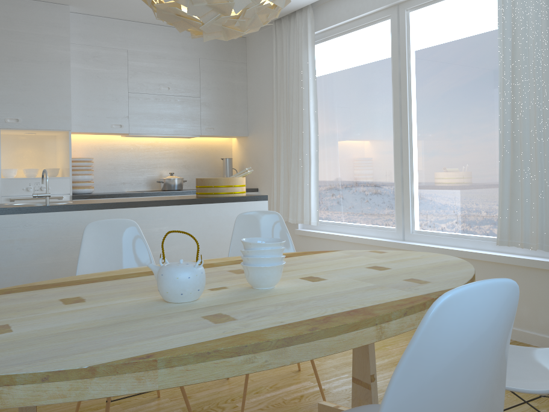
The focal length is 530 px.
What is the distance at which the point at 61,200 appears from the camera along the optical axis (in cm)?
490

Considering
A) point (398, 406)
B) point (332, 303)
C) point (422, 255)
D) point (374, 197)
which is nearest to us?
point (398, 406)

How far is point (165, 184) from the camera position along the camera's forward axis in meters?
5.79

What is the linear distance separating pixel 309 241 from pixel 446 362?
14.2 ft

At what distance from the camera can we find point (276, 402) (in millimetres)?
2652

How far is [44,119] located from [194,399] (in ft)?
10.3

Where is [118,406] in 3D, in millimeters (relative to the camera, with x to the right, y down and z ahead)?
(-752, 964, 2658)

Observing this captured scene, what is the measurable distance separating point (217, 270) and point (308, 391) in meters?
1.01

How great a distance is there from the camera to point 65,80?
4.85 metres

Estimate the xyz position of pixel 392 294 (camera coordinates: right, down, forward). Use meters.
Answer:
(0.37, 0.27, 1.66)

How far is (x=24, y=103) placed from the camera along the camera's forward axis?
4670 mm

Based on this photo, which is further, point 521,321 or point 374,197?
point 374,197

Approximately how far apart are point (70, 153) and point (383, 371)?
343cm

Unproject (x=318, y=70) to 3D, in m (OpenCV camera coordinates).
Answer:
(0.44, -1.34, 5.16)

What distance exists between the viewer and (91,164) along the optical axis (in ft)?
17.6

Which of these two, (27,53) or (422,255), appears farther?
(27,53)

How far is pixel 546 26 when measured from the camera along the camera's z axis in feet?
10.0

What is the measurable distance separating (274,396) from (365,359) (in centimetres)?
74

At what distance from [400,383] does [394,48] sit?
3759 millimetres

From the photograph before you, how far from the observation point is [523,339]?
3428mm

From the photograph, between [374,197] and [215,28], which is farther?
[374,197]

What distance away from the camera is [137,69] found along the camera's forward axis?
213 inches

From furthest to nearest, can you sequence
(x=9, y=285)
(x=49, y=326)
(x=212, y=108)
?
(x=212, y=108), (x=9, y=285), (x=49, y=326)
